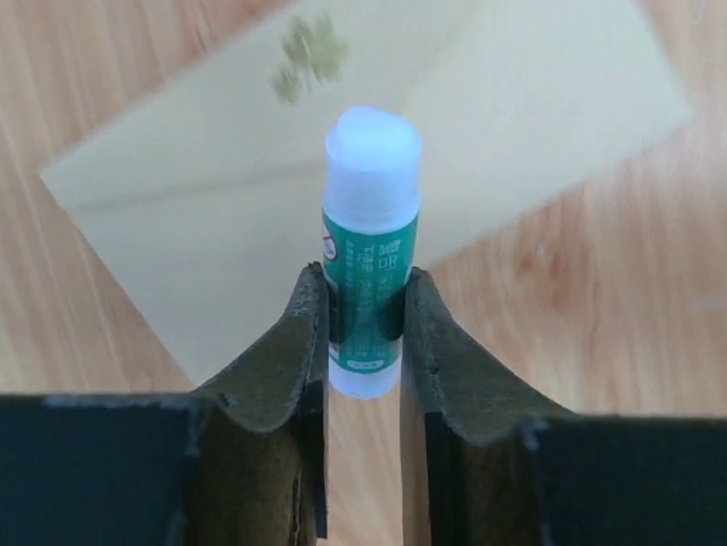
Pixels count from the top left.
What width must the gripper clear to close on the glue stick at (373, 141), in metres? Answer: 0.018 metres
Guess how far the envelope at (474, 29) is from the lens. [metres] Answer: 0.213 metres
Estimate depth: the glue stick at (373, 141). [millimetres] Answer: 109 millimetres
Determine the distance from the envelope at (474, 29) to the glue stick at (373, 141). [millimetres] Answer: 121 millimetres
